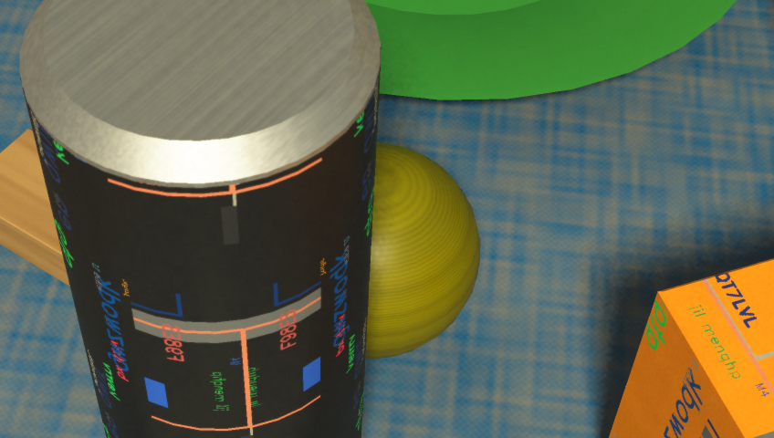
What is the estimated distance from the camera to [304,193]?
0.193 metres

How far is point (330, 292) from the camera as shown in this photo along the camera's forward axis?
21.8 centimetres

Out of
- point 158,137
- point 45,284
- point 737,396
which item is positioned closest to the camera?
point 158,137

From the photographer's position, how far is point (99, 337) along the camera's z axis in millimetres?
226

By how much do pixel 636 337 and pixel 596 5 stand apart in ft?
0.355

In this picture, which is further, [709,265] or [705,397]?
[709,265]

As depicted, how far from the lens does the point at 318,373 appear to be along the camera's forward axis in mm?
233

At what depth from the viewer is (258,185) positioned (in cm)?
18.6

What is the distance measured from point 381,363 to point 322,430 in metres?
0.072

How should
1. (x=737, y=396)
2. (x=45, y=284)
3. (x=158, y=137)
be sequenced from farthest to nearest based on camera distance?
(x=45, y=284) → (x=737, y=396) → (x=158, y=137)

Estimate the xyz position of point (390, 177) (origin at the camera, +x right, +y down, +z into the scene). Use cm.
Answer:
(0.1, -0.9, 29.2)

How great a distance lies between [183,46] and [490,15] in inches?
8.20

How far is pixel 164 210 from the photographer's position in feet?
0.617

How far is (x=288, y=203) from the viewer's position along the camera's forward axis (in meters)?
0.193

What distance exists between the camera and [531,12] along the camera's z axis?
0.391 meters

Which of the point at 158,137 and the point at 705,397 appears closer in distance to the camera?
the point at 158,137

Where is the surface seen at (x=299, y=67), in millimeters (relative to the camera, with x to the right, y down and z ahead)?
(-12, -22, 192)

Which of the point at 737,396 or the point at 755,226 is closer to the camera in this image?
the point at 737,396

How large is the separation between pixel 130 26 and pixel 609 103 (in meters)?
0.207

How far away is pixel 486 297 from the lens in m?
0.334

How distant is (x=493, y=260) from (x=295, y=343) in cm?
12.8

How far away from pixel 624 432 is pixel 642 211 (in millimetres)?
88

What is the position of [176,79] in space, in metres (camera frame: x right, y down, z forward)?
(-0.030, -0.020, 0.190)
